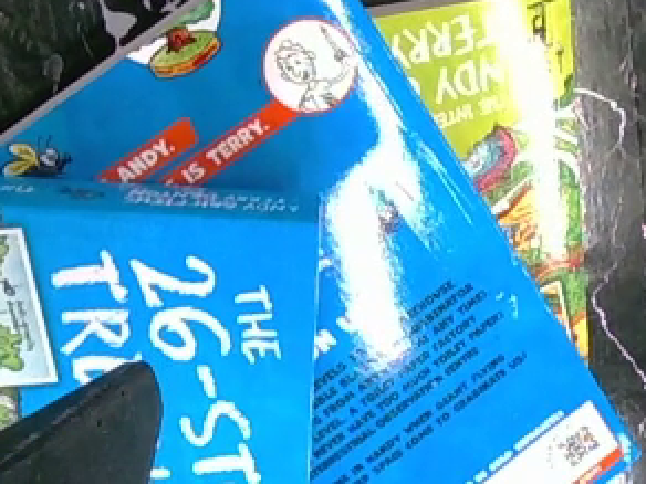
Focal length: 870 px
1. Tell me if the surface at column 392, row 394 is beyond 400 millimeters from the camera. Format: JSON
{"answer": false}
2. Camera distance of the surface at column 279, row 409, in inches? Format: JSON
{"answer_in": 8.2}
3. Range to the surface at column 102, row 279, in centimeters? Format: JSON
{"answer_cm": 19.9}
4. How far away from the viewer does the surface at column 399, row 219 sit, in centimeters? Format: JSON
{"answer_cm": 23.1}
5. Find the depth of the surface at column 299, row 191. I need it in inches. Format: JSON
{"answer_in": 8.7}
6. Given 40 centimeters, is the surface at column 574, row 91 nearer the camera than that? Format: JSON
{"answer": true}
